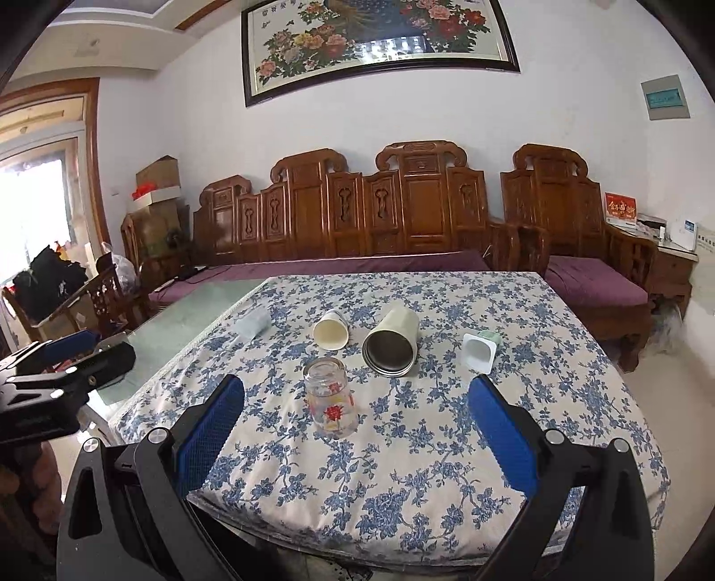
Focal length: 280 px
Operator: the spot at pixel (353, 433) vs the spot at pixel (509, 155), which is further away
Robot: The spot at pixel (509, 155).
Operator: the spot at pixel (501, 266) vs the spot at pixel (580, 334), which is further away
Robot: The spot at pixel (501, 266).
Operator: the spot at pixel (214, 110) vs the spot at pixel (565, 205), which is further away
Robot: The spot at pixel (214, 110).
